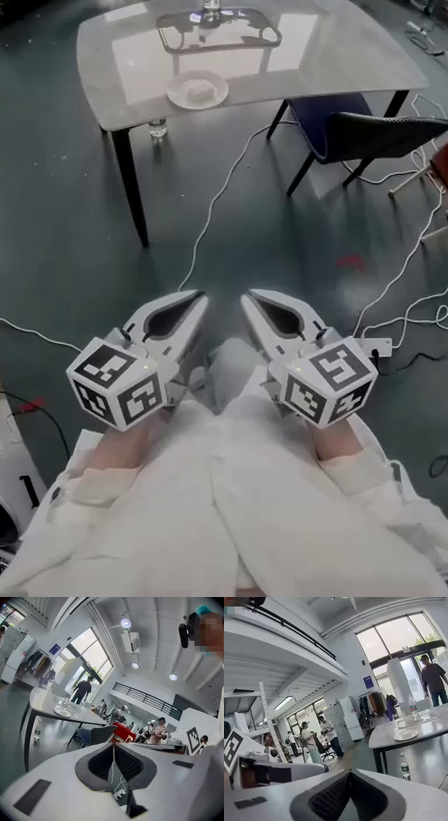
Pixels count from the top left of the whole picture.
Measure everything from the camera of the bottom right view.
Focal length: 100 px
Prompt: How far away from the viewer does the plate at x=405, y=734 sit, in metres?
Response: 0.470 metres

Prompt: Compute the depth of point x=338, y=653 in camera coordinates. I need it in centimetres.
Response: 413.6 centimetres

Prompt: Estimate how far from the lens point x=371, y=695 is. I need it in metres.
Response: 3.201 metres

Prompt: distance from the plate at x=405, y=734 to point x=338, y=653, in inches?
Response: 179.4 inches

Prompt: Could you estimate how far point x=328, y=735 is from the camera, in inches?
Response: 118.5 inches

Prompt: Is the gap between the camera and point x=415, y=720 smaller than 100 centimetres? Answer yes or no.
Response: yes

